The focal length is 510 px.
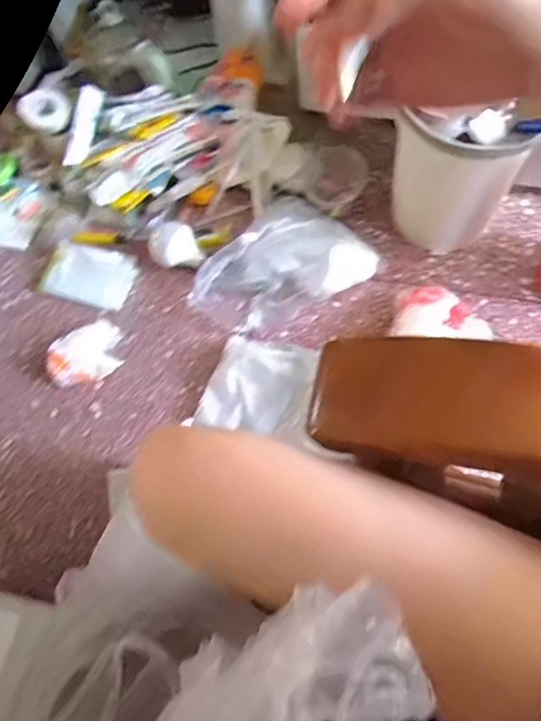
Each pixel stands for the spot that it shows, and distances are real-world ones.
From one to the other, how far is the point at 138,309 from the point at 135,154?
37.1 cm

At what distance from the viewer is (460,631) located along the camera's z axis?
34.4 cm

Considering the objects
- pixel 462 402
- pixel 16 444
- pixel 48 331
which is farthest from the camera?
pixel 48 331

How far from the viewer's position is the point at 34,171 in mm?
1246

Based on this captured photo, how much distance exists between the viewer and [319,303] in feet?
3.33

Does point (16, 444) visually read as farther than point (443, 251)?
No

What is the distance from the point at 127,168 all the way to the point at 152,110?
188 millimetres

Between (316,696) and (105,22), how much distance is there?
4.536 ft

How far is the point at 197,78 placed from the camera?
4.565 feet

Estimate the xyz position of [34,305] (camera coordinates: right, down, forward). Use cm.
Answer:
(-49.2, -11.5, 106.7)

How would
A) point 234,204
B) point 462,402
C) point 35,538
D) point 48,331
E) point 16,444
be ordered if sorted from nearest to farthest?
point 462,402 < point 35,538 < point 16,444 < point 48,331 < point 234,204

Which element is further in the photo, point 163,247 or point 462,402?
point 163,247

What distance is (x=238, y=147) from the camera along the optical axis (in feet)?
3.90

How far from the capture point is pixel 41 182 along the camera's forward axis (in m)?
1.24

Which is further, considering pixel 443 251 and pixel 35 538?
pixel 443 251

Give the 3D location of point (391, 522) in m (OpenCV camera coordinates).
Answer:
(0.084, 0.112, 0.354)

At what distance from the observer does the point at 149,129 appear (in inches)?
48.31

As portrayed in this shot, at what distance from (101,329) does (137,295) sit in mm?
117

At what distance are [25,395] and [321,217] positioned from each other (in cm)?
69.3

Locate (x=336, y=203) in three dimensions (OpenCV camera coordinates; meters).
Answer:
(0.142, -0.336, 1.091)

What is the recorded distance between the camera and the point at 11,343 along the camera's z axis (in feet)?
3.43

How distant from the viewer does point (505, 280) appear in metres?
1.03

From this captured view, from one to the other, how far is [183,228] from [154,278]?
0.12m
